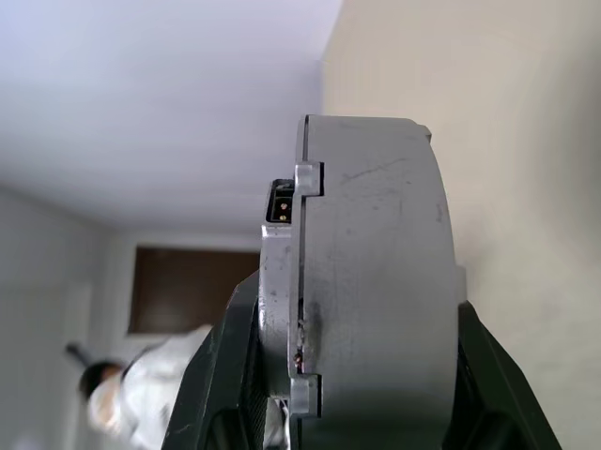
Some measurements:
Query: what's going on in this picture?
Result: a scuffed grey gripper body with black parts on either side fills the middle, with a plain beige surface on the right and a blurry room with someone in white on the left.
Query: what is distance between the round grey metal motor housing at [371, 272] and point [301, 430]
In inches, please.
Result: The distance is about 1.2in.
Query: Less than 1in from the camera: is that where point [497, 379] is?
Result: No.
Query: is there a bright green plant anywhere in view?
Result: no, there's no green plant in view.
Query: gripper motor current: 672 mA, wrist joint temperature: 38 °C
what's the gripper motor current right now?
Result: 672 mA
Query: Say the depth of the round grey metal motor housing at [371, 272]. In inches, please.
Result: It's about 2.4in away.
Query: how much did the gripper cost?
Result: i can't tell its price from a photo.
